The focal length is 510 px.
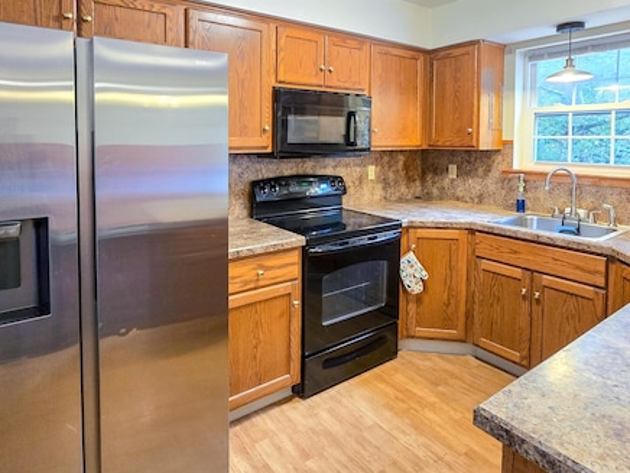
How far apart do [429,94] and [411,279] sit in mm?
1476

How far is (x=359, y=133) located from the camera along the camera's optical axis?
3357 mm

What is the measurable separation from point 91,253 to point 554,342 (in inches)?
96.1

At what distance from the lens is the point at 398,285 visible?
326 cm

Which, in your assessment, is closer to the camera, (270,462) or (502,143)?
(270,462)

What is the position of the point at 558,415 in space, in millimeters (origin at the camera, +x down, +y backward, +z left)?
(317, -880, -429)

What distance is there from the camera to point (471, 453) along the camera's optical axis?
226cm

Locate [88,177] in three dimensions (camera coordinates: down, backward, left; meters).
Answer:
(-0.18, -1.59, 0.70)

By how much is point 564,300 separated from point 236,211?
194cm

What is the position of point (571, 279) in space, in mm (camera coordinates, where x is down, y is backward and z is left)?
(233, -2692, -1349)

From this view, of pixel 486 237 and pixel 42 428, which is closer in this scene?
pixel 42 428

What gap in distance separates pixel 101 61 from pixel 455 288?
2490 millimetres

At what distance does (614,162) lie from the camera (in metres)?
3.25

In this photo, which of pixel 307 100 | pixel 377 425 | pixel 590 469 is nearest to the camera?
pixel 590 469

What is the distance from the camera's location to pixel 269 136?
296 centimetres

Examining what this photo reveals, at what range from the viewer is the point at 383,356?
3210mm

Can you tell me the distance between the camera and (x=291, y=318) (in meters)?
2.68

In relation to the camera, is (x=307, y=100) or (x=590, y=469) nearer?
(x=590, y=469)

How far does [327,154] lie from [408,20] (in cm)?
122

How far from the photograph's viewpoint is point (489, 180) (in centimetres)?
387

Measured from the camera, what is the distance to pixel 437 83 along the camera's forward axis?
3.86 metres

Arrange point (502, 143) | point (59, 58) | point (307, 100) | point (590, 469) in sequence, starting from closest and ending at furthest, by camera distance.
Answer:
1. point (590, 469)
2. point (59, 58)
3. point (307, 100)
4. point (502, 143)

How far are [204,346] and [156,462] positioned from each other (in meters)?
0.45
